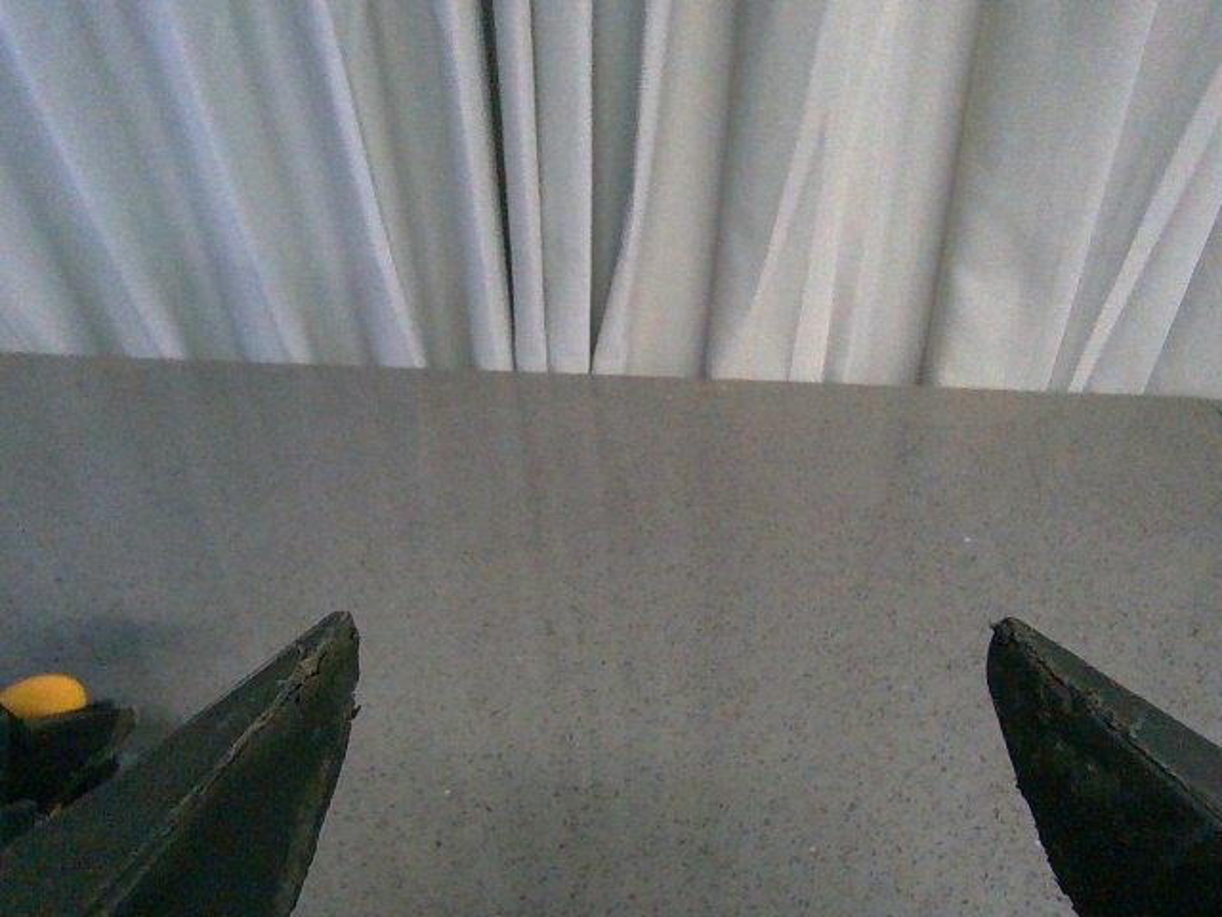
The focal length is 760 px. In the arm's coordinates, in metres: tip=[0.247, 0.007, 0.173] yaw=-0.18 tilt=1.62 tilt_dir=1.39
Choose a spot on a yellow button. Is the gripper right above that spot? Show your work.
Yellow button: at (42, 694)
Where the gripper would land: below the picture
Gap right in the picture ~ -0.247 m
Gap up in the picture ~ 0.155 m
Picture right, in the arm's axes = (cos(yaw), sin(yaw)) = (cos(-0.18), sin(-0.18)) = (0.984, -0.179)
Picture up, in the arm's axes = (-sin(yaw), cos(yaw)) = (0.179, 0.984)
Move = gap right * picture right + gap up * picture up = -0.247 * (0.984, -0.179) + 0.155 * (0.179, 0.984) = (-0.215, 0.197) m
Goal = tip + move = (0.247, 0.007) + (-0.215, 0.197) = (0.032, 0.204) m
Distance to move = sqrt((-0.215)**2 + 0.197**2) = 0.292 m
Lined up (within 0.02 m)? 0.292 >= 0.02, so no
